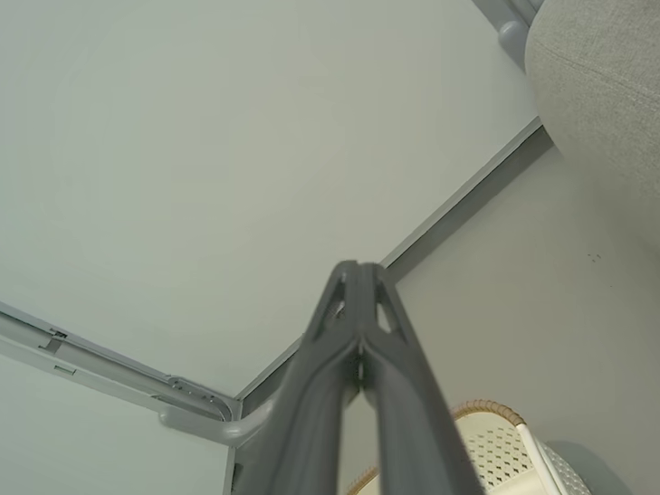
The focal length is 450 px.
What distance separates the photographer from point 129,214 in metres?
0.81

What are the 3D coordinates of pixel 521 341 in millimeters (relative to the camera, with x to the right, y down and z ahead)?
(273, 134, 623)

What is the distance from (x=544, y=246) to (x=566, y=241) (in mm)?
35

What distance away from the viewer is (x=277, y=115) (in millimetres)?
713

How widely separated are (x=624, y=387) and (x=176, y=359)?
2.869 feet

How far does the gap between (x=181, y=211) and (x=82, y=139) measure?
19.3 cm

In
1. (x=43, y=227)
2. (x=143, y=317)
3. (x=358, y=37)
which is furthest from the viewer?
(x=143, y=317)

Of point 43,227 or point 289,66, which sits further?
point 43,227

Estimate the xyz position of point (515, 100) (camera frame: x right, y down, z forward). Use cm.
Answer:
(30.4, -24.0, 70.9)

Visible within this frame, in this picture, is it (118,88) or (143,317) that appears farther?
(143,317)

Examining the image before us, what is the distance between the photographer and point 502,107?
28.16 inches

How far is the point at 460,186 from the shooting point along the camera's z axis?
2.609ft

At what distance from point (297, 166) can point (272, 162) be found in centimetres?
4.3

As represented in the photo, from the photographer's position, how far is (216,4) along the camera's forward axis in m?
0.62

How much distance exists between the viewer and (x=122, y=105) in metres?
0.70

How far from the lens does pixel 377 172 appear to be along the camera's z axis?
77.6 centimetres

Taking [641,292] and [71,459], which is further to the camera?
[71,459]

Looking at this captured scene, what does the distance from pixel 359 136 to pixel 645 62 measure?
0.50m

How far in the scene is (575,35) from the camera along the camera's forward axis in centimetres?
33.8

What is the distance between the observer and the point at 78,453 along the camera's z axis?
75.4 centimetres

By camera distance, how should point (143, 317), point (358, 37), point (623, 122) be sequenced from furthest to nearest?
point (143, 317) → point (358, 37) → point (623, 122)

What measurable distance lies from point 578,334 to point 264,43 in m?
0.60

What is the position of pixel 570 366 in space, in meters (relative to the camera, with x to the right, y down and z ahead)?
(0.303, 0.151, 0.548)
